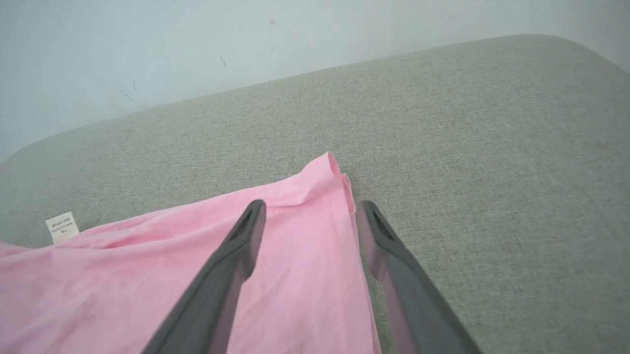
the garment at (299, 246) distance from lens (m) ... 0.170
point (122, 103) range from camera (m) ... 0.577
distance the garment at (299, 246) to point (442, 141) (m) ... 0.153
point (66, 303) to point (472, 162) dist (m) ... 0.331
